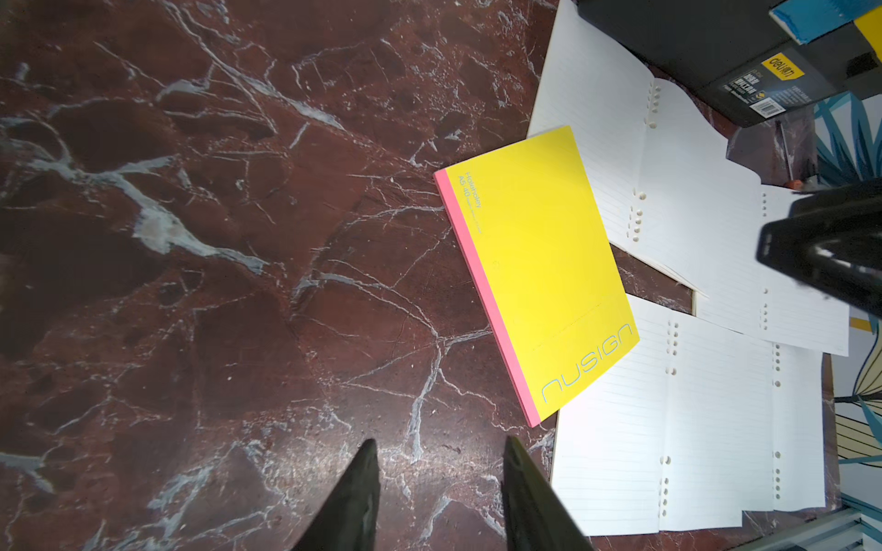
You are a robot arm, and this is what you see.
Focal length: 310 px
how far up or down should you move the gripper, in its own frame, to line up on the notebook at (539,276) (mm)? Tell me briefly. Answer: It's 37 mm down.
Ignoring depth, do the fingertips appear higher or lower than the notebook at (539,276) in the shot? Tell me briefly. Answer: In the shot, the fingertips appear lower than the notebook at (539,276).
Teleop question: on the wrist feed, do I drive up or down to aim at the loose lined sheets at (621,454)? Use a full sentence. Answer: Aiming the end effector at the loose lined sheets at (621,454) requires, in the camera image, a move down.
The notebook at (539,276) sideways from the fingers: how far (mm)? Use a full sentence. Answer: The sideways correction needed to align the end effector with the notebook at (539,276) is 89 mm right.
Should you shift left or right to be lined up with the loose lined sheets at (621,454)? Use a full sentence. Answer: To reach the loose lined sheets at (621,454), the hand has to go right.
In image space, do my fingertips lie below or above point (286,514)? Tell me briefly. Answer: In the photo, the fingertips are above point (286,514).
